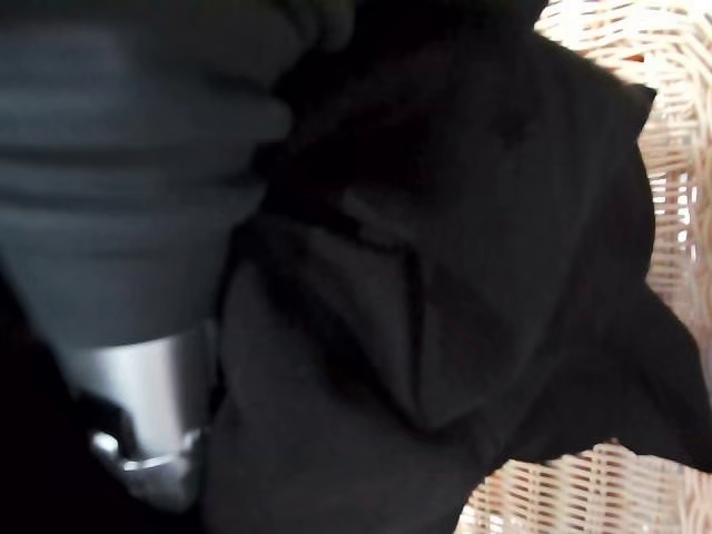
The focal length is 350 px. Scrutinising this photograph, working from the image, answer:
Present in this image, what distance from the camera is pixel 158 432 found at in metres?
0.11

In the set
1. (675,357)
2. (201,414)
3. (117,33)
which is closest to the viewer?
(117,33)

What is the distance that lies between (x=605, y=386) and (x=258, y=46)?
0.20 metres

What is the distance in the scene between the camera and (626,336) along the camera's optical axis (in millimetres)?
161

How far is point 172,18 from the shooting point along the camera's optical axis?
0.213 ft

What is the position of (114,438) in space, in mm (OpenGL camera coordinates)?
(-69, -48, -108)

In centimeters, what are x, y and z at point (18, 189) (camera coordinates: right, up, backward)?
(-6.8, 2.0, -7.5)

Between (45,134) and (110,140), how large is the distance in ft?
0.04

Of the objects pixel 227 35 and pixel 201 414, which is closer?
pixel 227 35

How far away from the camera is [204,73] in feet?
0.24

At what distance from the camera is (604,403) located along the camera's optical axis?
165mm

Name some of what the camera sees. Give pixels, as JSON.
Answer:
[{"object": "basket", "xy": [678, 178]}, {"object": "cloth", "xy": [468, 288]}]

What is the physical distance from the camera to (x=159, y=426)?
0.11 m

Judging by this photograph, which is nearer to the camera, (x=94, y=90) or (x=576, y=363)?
(x=94, y=90)

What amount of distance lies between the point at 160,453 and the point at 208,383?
0.088ft

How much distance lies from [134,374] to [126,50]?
79 mm

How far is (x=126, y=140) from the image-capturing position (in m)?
0.07

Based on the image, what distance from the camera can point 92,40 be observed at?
62 mm
